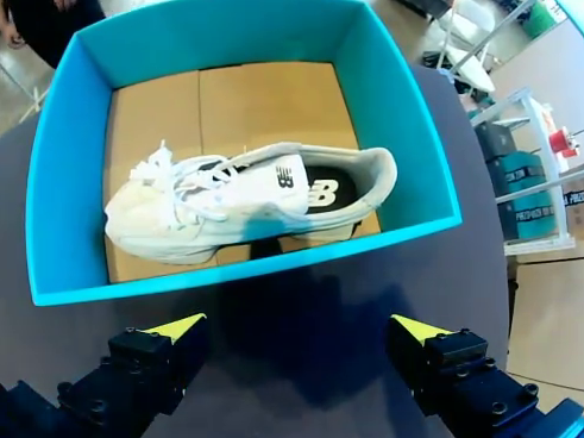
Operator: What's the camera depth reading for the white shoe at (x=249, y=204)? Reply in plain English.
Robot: Roughly 185mm from the viewpoint.
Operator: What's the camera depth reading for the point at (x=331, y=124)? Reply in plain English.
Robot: Roughly 331mm from the viewpoint.
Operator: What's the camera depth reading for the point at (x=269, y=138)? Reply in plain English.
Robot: Roughly 309mm from the viewpoint.
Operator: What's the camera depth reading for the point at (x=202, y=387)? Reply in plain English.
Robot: Roughly 244mm from the viewpoint.
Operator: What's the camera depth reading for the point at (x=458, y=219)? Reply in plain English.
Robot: Roughly 188mm from the viewpoint.
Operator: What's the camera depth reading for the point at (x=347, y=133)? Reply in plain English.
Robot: Roughly 335mm from the viewpoint.
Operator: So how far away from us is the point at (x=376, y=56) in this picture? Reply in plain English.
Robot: About 244mm.
